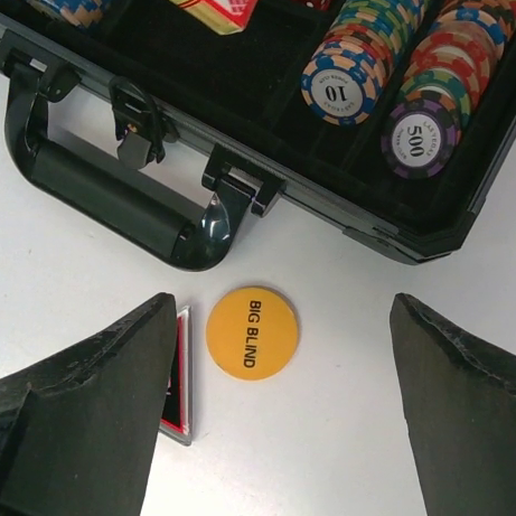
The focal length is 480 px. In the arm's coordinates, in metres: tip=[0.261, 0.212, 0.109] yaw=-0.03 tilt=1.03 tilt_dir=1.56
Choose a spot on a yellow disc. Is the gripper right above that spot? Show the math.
Yellow disc: pixel (251, 325)
Going straight down, the gripper lands at: (291, 307)
Gap right in the picture ≈ -0.022 m
Gap up in the picture ≈ -0.009 m
Picture right, in the arm's axes = (cos(yaw), sin(yaw)) = (cos(-0.03), sin(-0.03)) = (1.000, -0.030)
Picture up, in the arm's axes = (-sin(yaw), cos(yaw)) = (0.030, 1.000)
Move = gap right * picture right + gap up * picture up = -0.022 * (1.000, -0.030) + (-0.009) * (0.030, 1.000) = (-0.022, -0.008) m
Target = tip + move = (0.261, 0.212) + (-0.022, -0.008) = (0.239, 0.204) m
Distance to move = sqrt((-0.022)^2 + (-0.008)^2) = 0.023 m
Lined up (within 0.02 m)? 0.023 >= 0.02, so no
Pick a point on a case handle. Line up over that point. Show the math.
Case handle: pixel (188, 241)
Going straight down, the gripper lands at: (291, 307)
Gap right in the picture ≈ -0.051 m
Gap up in the picture ≈ 0.032 m
Picture right, in the arm's axes = (cos(yaw), sin(yaw)) = (cos(-0.03), sin(-0.03)) = (1.000, -0.030)
Picture up, in the arm's axes = (-sin(yaw), cos(yaw)) = (0.030, 1.000)
Move = gap right * picture right + gap up * picture up = -0.051 * (1.000, -0.030) + 0.032 * (0.030, 1.000) = (-0.050, 0.034) m
Target = tip + move = (0.261, 0.212) + (-0.050, 0.034) = (0.211, 0.246) m
Distance to move = sqrt((-0.050)^2 + 0.034^2) = 0.060 m
Already lined up (within 0.02 m)? 0.060 >= 0.02, so no
